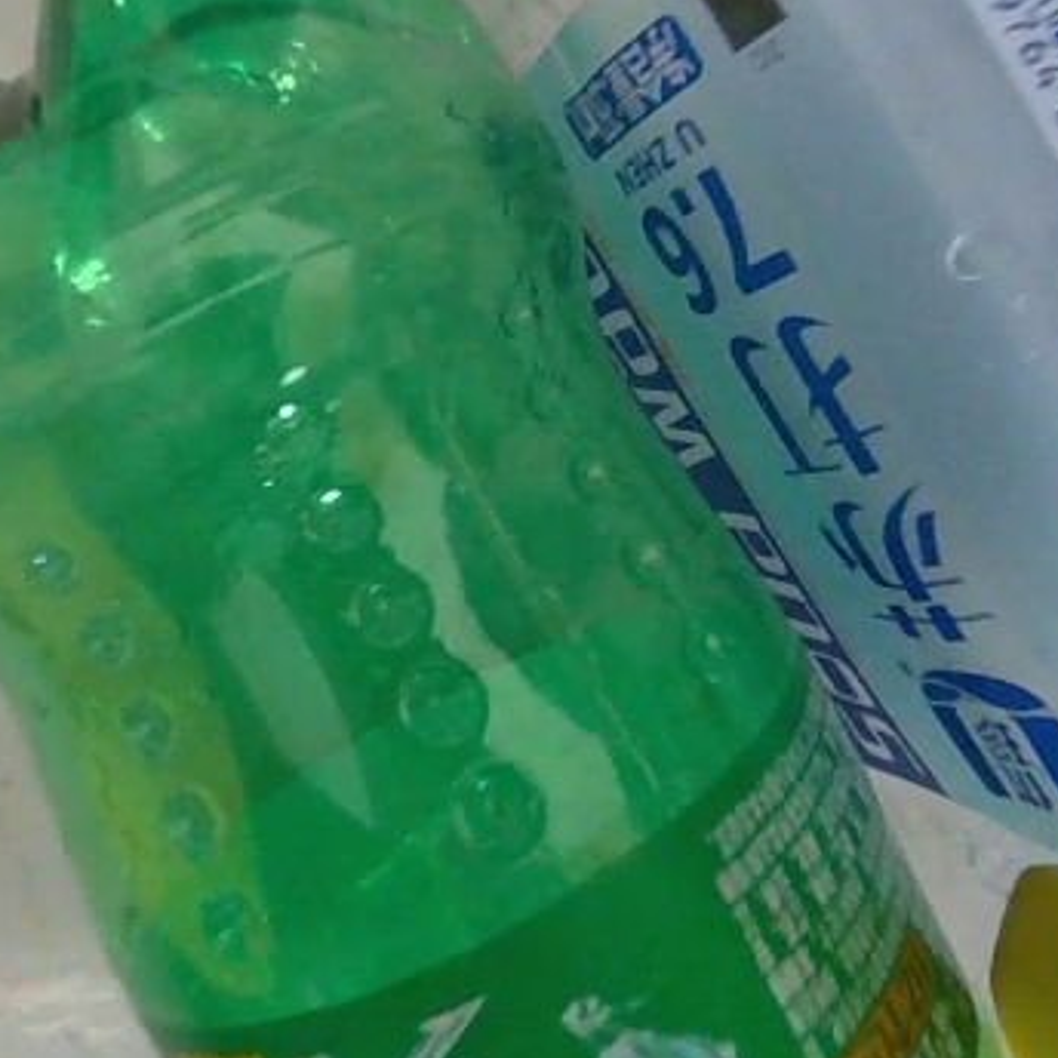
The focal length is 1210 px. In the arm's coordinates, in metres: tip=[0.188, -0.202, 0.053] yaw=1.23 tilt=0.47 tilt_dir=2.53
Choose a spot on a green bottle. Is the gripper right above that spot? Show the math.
Green bottle: at (336, 638)
Spot straight below the gripper: (387, 934)
Error right in the image ≈ -0.005 m
Error up in the image ≈ 0.025 m
Image right, in the arm's axes = (cos(yaw), sin(yaw)) = (cos(1.23), sin(1.23)) = (0.334, 0.942)
Image up, in the arm's axes = (-sin(yaw), cos(yaw)) = (-0.942, 0.334)
Move = error right × image right + error up × image up = -0.005 × (0.334, 0.942) + 0.025 × (-0.942, 0.334) = (-0.025, 0.004) m
Target = tip + move = (0.188, -0.202) + (-0.025, 0.004) = (0.163, -0.198) m
Length of the move = √((-0.025)² + 0.004²) = 0.025 m
Lined up (within 0.02 m)? 0.025 ≥ 0.02, so no
